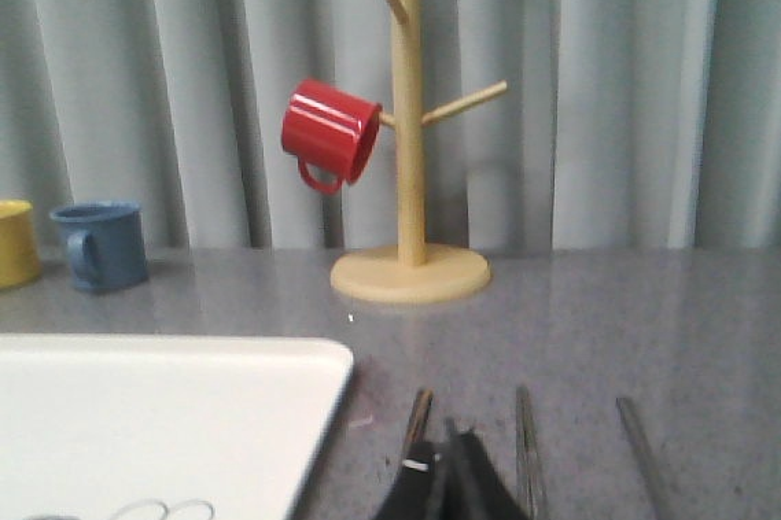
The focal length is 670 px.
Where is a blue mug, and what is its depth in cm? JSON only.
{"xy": [102, 235], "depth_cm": 60.9}
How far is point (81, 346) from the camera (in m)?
0.477
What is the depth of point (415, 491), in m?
0.093
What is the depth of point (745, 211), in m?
0.700
